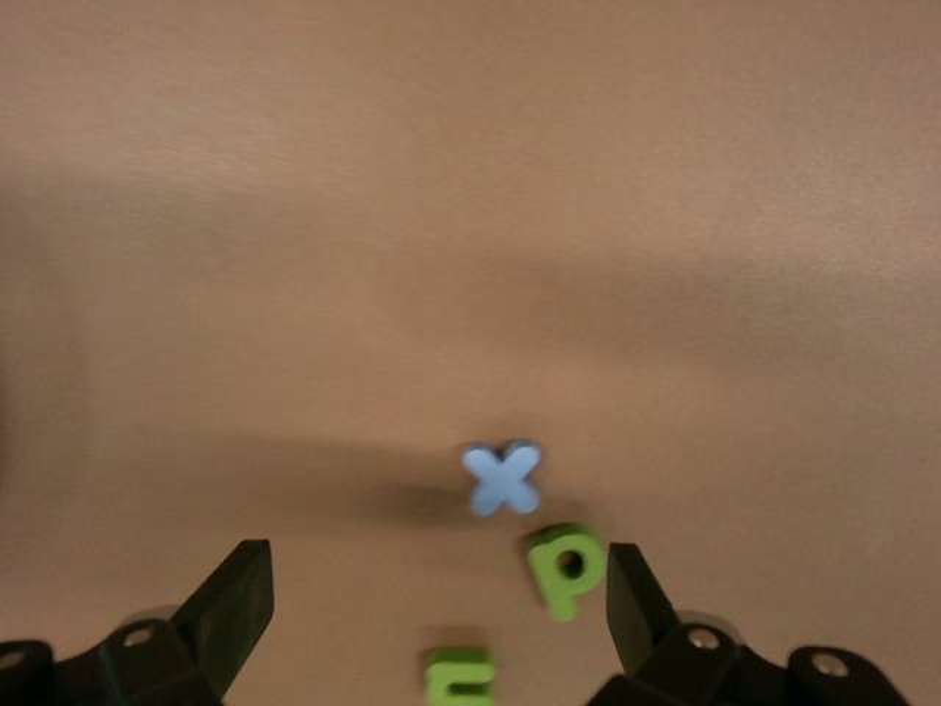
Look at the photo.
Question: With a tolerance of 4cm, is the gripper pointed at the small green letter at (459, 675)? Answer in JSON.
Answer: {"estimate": false}

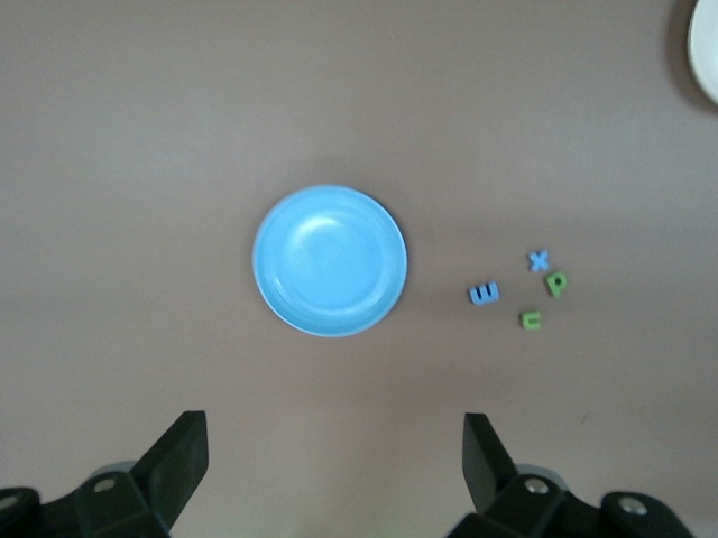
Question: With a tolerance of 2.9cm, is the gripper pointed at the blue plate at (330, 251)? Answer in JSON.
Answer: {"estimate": false}

